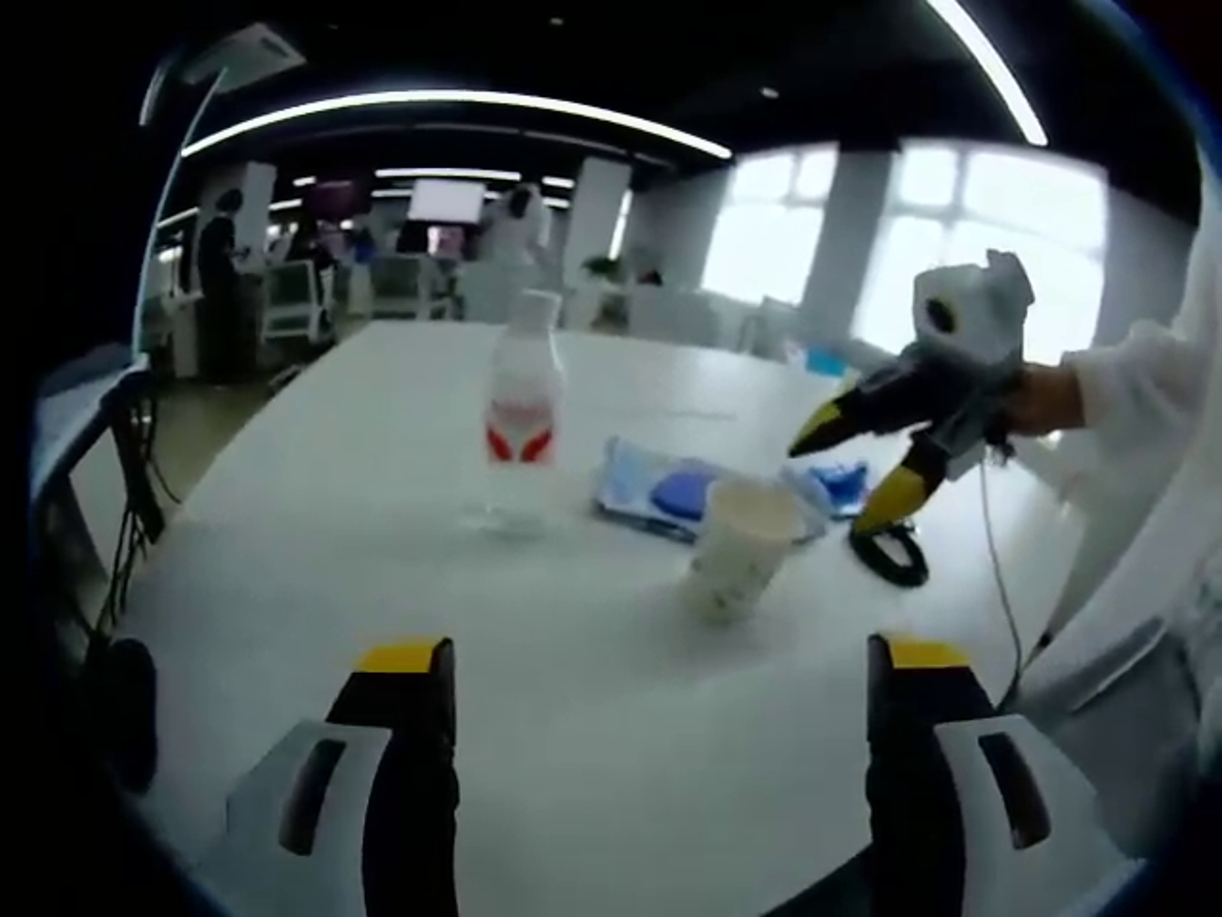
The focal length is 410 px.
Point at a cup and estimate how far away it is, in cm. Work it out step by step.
Location: (753, 516)
Edges: (697, 539), (782, 562)
Apparent size = √((782 − 697)² + (562 − 539)²) = 88 px
Real size ≈ 5.5 cm
Distance from the camera = focal length × real size ÷ apparent size = 410 × 5.5 ÷ 88 = 25.6 cm
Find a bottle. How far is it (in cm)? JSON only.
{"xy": [527, 373], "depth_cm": 24.5}
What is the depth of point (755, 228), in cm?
345.1
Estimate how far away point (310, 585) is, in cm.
18.9
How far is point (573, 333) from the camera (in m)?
1.037
